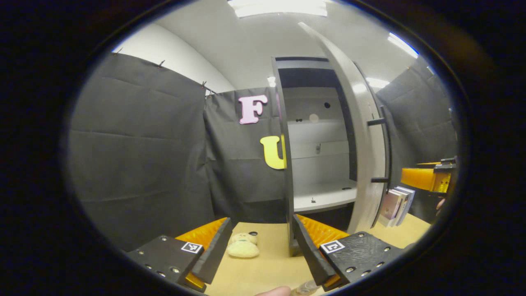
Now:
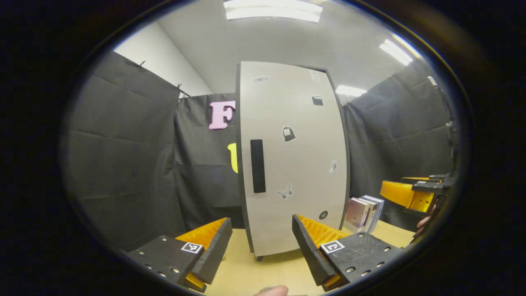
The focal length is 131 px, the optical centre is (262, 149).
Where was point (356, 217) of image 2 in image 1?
[389, 208]
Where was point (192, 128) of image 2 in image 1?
[222, 124]
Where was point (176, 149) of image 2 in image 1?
[207, 145]
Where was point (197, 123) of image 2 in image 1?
[228, 119]
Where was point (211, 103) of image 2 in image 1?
[240, 99]
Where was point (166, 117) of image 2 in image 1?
[194, 114]
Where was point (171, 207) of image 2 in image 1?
[203, 203]
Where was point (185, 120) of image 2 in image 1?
[214, 116]
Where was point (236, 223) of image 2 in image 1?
[271, 218]
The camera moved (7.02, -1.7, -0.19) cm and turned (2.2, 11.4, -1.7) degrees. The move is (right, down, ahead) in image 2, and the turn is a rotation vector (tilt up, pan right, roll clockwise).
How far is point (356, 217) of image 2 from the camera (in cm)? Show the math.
Same point in image 1: (389, 208)
Lens distortion: too large to triangulate
Depth by eye ~ 42.1 cm
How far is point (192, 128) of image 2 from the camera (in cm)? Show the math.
Same point in image 1: (222, 124)
Lens distortion: too large to triangulate
Depth by eye ~ 115.5 cm
